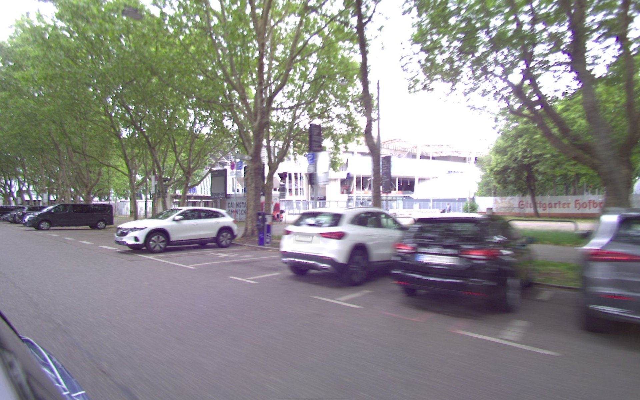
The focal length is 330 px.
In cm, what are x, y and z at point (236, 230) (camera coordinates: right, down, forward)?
(-328, 129, 1387)

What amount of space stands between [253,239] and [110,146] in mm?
21626

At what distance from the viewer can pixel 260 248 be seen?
1339cm

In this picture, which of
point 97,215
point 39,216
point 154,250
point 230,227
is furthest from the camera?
point 97,215

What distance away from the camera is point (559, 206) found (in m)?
32.9

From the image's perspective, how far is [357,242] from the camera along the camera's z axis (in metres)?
6.64

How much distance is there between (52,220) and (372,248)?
2603cm

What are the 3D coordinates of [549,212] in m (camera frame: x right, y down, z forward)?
(23.54, 1.32, 33.39)

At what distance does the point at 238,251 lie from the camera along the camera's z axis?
40.1 feet

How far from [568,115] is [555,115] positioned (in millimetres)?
1256

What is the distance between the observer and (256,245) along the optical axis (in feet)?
46.4

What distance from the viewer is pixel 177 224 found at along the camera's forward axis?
11854 mm

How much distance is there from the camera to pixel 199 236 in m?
12.5

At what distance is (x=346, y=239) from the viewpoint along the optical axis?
6437 millimetres

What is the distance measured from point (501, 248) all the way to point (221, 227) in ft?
35.1

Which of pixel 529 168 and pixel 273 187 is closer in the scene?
pixel 273 187

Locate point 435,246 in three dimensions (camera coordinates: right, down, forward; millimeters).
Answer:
(1755, 671, 4833)

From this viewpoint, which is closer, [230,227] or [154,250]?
[154,250]

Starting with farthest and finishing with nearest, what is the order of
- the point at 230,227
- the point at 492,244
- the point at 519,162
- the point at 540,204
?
the point at 540,204, the point at 519,162, the point at 230,227, the point at 492,244

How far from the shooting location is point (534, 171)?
29.7 meters

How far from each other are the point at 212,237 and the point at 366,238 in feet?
26.1

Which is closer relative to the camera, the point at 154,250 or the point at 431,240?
the point at 431,240

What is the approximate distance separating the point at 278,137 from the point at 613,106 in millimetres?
23306
